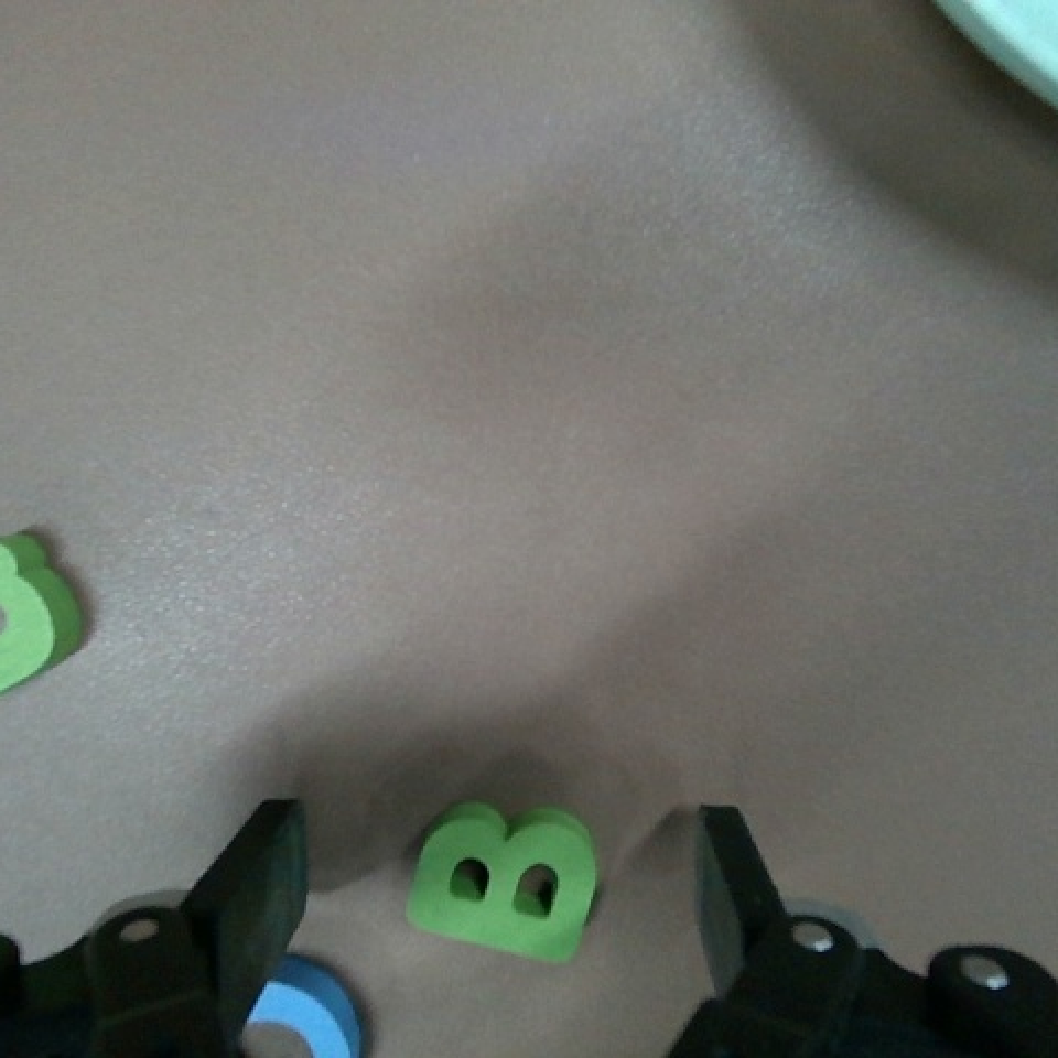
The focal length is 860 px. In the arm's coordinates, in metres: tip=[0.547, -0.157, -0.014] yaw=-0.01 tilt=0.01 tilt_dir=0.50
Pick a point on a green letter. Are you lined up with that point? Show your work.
Green letter: pixel (470, 898)
Where the gripper would land: (499, 861)
Gap right in the image ≈ -0.004 m
Gap up in the image ≈ 0.002 m
Image right, in the arm's axes = (cos(yaw), sin(yaw)) = (cos(-0.01), sin(-0.01)) = (1.000, -0.010)
Image up, in the arm's axes = (-sin(yaw), cos(yaw)) = (0.010, 1.000)
Move = gap right × image right + gap up × image up = -0.004 × (1.000, -0.010) + 0.002 × (0.010, 1.000) = (-0.004, 0.002) m
Goal = tip + move = (0.547, -0.157) + (-0.004, 0.002) = (0.543, -0.155) m
Length of the move = √((-0.004)² + 0.002²) = 0.004 m
Lined up (within 0.02 m)? 0.004 < 0.02, so yes
